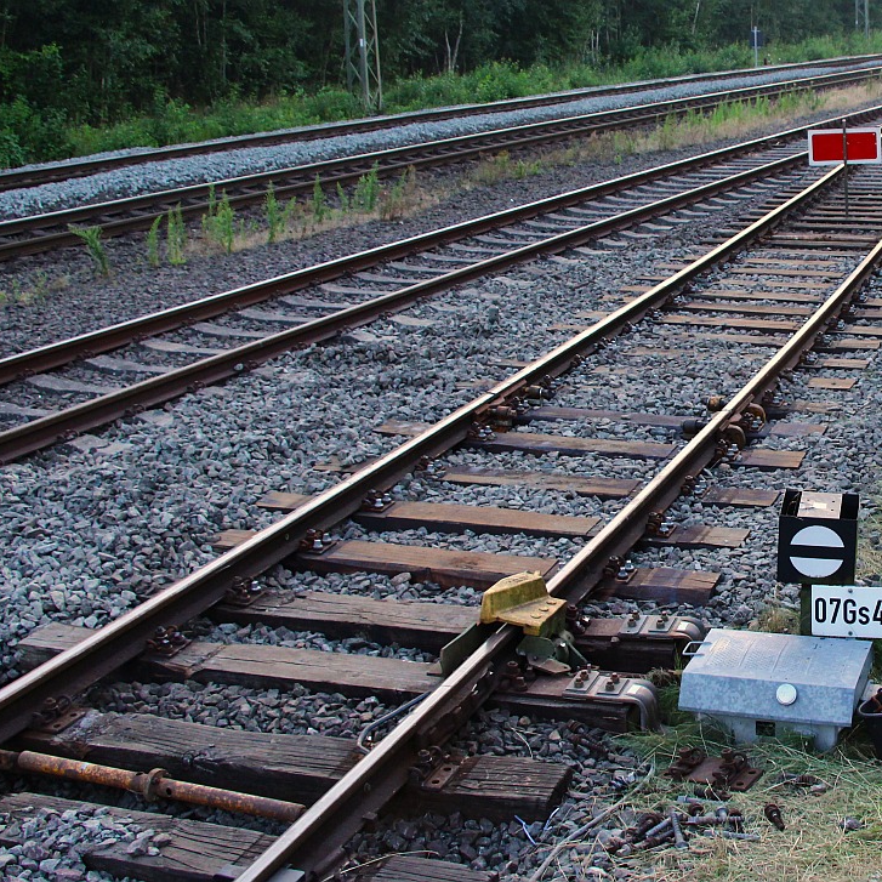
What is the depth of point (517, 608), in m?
4.79
